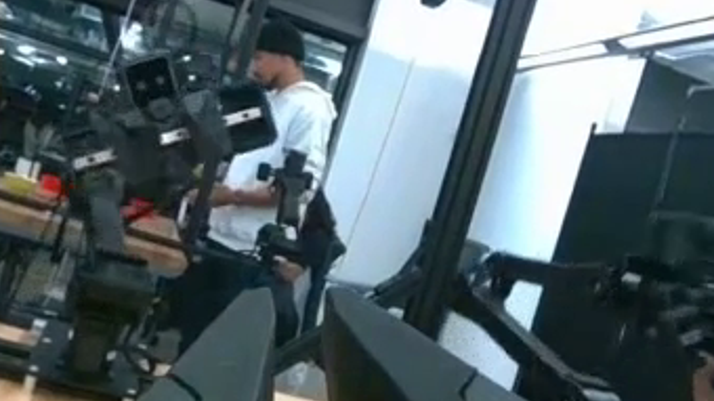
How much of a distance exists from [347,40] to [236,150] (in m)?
3.925

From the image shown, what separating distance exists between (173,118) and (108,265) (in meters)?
0.209

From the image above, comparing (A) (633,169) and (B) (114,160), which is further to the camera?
(A) (633,169)

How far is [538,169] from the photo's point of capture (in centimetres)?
397.7

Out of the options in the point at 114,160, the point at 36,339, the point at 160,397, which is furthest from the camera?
the point at 36,339

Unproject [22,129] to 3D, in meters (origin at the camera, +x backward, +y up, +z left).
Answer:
(-3.894, 0.440, 2.049)

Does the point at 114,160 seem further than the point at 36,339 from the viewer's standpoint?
No

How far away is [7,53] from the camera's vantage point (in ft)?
12.737

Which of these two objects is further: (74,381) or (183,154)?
(74,381)

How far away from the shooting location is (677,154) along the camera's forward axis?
8.524ft

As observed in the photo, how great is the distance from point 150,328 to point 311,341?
0.614 ft

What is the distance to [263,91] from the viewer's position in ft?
2.023

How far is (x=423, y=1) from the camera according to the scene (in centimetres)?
431.3

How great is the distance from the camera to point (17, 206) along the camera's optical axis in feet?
6.185

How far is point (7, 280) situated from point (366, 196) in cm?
223.5

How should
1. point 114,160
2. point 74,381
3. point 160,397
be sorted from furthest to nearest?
point 74,381, point 114,160, point 160,397

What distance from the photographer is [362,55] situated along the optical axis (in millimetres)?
4392

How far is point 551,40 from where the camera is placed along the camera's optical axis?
399.3cm

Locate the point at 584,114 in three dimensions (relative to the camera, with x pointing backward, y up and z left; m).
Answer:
(-3.994, 0.473, -1.223)

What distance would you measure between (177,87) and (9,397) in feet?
1.177

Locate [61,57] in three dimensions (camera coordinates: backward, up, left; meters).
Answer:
(-3.972, 0.887, 1.823)

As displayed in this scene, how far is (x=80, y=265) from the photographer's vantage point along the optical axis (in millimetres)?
687

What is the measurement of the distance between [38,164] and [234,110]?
7.494ft
